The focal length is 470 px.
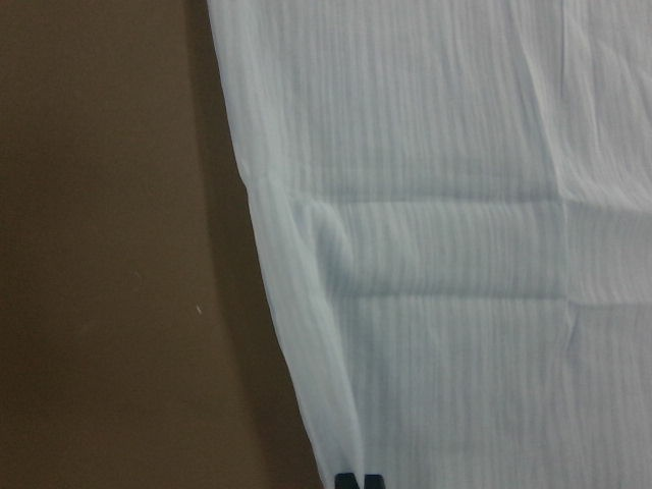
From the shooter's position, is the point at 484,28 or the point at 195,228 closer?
the point at 195,228

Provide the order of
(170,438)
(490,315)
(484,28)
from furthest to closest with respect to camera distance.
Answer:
(484,28), (490,315), (170,438)

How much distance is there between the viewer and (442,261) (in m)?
0.195

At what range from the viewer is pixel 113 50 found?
0.192 m

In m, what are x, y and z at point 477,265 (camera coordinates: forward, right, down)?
(0.197, 0.063, 0.007)

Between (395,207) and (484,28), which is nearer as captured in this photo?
(395,207)

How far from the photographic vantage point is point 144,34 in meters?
0.195

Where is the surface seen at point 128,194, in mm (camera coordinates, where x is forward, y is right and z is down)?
(183, -76, -21)

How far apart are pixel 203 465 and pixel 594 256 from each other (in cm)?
18.0

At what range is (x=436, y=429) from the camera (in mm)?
183

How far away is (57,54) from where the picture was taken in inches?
7.42

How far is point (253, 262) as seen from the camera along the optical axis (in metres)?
0.185

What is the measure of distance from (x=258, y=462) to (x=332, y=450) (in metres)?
0.030

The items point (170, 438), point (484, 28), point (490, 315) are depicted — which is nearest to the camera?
point (170, 438)

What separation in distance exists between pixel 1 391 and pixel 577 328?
222 mm

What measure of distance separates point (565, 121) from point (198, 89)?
16.3 cm

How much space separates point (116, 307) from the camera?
17.5 cm

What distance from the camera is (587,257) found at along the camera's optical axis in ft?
0.671

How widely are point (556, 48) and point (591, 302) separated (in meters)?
0.118

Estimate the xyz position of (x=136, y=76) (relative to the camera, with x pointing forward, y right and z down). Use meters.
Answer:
(0.192, -0.077, -0.069)

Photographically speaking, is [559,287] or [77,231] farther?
[559,287]

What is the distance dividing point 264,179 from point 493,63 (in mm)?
118

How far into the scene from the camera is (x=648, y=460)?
19.3cm
